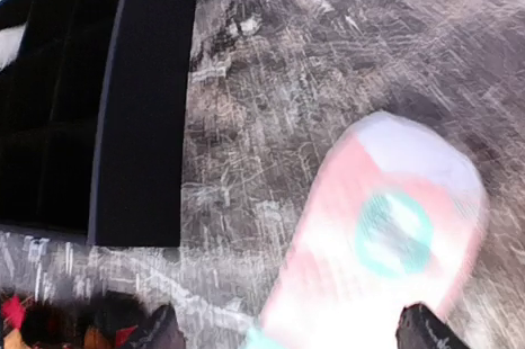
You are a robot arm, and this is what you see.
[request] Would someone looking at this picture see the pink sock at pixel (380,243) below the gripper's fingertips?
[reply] no
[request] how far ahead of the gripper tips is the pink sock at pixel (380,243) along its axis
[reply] 8.6 cm
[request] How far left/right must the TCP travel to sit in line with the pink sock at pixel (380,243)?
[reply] 4.6 cm right
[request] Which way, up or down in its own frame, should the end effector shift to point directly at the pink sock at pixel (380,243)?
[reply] down
